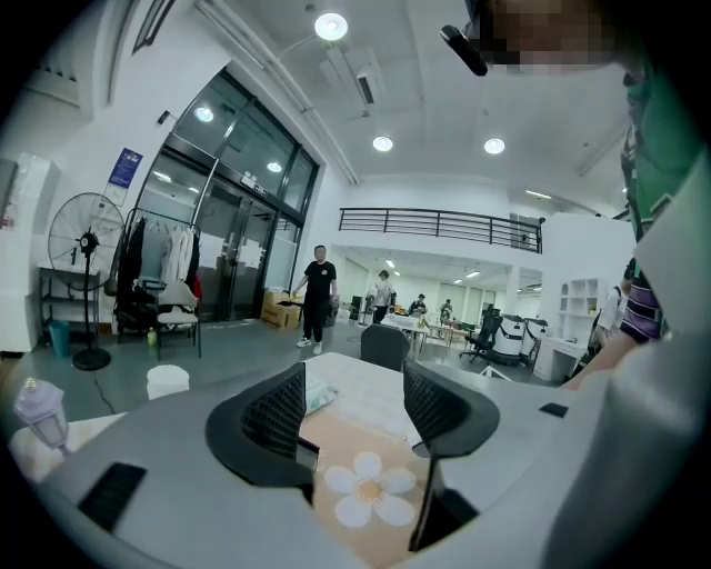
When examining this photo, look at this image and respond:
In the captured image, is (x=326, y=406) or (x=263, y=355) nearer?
(x=326, y=406)

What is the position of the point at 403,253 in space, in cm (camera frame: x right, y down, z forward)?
(148.3, -90.1, 502.6)

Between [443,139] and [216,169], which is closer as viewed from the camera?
[216,169]

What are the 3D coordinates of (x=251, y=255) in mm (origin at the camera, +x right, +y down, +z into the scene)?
(-2133, -580, 3123)

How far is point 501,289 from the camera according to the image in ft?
19.54

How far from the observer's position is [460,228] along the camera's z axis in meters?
4.27

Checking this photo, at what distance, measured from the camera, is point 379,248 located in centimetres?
498.7

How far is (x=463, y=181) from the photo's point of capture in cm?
437.6

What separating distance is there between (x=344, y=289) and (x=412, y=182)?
15.479 ft

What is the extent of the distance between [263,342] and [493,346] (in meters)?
4.83

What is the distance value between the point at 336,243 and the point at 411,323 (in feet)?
13.24

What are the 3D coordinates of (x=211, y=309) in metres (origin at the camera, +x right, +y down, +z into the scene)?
(-2.581, 0.473, 2.470)

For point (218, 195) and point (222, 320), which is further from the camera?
point (222, 320)

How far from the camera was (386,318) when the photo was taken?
90.46 inches

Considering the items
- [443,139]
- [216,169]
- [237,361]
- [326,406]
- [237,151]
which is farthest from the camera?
[443,139]

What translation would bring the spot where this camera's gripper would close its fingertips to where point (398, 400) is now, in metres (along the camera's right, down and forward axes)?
(0.139, 0.350, 0.391)

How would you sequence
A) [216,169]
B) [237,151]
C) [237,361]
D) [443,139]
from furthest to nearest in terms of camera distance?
[443,139] → [237,151] → [216,169] → [237,361]

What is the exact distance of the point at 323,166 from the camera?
4388 mm

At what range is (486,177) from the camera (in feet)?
13.65

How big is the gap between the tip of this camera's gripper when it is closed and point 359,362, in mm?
744

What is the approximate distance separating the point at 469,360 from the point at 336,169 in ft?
21.44

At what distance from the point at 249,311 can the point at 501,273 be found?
24.052 ft

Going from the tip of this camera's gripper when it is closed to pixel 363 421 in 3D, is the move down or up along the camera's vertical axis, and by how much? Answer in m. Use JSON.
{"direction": "down", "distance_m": 0.325}

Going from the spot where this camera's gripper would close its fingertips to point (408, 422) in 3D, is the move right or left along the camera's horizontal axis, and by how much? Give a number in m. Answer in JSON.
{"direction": "right", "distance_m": 0.143}

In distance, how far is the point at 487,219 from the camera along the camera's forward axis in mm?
4011

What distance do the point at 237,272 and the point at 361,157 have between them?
17.032 feet

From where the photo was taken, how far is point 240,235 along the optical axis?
2802 millimetres
